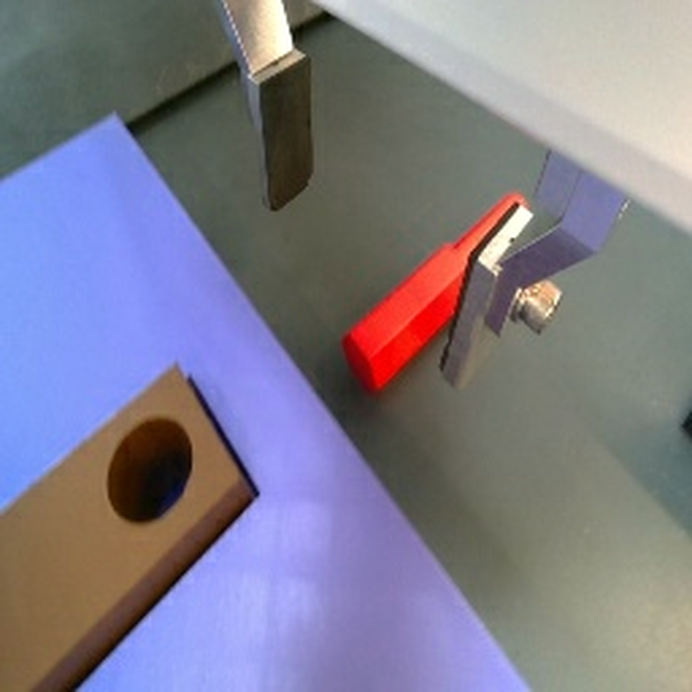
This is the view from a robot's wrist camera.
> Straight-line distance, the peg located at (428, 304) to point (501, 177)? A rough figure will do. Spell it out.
ninety-six millimetres
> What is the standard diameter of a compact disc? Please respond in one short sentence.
A standard compact disc is 12 centimetres in diameter.
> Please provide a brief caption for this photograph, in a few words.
Gripper fingers near a red object
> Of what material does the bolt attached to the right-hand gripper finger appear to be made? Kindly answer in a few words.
Shiny metal
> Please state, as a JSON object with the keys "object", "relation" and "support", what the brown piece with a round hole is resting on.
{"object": "brown piece with a round hole", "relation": "on", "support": "flat blue surface"}
